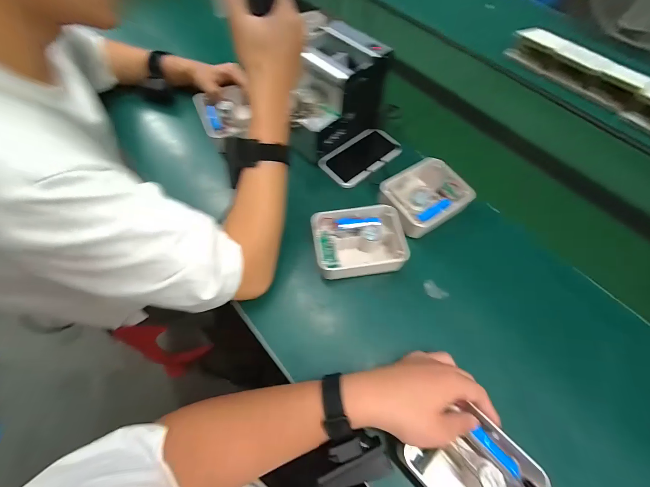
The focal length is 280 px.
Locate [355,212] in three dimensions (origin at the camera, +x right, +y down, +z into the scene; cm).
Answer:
(4.8, -4.8, 44.2)

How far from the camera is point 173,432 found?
290 mm

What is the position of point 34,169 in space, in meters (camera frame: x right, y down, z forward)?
(-0.226, -0.057, 0.217)

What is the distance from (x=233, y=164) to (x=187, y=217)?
124 mm

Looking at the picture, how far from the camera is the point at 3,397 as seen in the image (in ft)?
3.06

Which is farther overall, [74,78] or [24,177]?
[74,78]

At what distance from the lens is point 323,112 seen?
0.47 m

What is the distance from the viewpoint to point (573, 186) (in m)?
0.58

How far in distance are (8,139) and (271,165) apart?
8.70 inches

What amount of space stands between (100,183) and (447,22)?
132.0 cm

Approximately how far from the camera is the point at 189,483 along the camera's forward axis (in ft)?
0.91

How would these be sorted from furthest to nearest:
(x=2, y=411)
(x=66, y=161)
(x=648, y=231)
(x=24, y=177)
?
(x=2, y=411) > (x=648, y=231) > (x=66, y=161) > (x=24, y=177)

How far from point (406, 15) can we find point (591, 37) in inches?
25.34

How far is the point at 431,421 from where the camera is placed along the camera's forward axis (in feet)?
0.91

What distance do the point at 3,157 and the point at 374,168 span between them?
454 mm

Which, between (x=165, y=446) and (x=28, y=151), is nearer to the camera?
(x=28, y=151)

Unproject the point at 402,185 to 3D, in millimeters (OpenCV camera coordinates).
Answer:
(134, -100, 487)

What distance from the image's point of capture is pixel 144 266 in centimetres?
28.5

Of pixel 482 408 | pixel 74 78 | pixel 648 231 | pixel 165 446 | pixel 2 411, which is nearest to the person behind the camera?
pixel 165 446

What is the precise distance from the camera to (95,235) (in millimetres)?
254

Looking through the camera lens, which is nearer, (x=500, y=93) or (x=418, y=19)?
(x=500, y=93)

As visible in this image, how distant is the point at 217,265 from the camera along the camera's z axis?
314 mm

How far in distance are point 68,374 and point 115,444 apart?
112.4 centimetres
